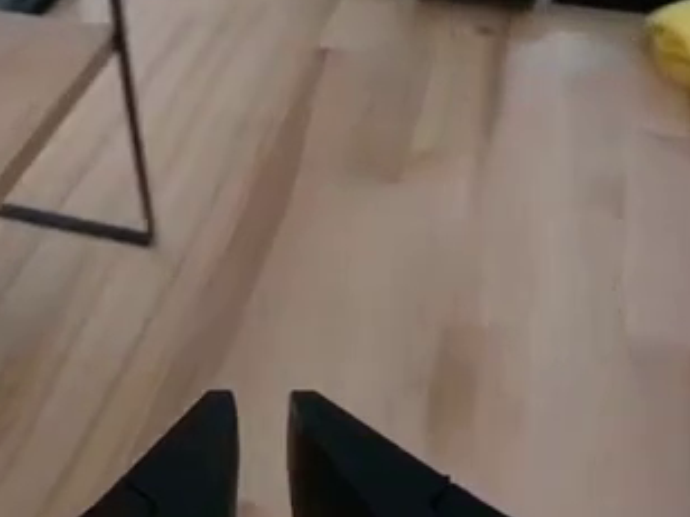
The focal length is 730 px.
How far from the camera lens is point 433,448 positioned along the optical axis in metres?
0.370

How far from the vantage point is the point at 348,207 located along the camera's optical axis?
0.486m

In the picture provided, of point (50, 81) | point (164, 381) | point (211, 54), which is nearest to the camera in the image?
point (50, 81)

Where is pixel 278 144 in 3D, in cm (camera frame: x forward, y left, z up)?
(52.4, 4.9, 8.1)

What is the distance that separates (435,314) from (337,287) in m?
0.058

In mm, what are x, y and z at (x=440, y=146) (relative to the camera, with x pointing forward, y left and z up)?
(537, -64, 78)

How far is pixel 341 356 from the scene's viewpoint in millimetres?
404

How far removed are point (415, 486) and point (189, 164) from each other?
45.2 centimetres

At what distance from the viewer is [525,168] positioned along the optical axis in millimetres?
527

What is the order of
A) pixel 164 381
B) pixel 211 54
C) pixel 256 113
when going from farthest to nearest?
pixel 211 54, pixel 256 113, pixel 164 381

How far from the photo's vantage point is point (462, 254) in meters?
0.465

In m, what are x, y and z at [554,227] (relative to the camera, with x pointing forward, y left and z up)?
(0.490, -0.128, 0.019)

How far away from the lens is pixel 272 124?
0.540 m

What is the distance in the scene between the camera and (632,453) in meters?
0.382

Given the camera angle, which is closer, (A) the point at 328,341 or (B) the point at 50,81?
(B) the point at 50,81

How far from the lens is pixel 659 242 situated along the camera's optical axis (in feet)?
1.601

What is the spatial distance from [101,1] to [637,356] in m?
0.528

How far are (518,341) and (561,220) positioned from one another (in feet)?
0.349

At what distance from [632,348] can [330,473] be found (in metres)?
0.381

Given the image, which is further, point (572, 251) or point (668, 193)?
point (668, 193)

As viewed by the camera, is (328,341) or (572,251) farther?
(572,251)

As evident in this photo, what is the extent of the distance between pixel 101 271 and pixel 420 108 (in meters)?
0.271

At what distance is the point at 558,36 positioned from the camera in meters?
0.647
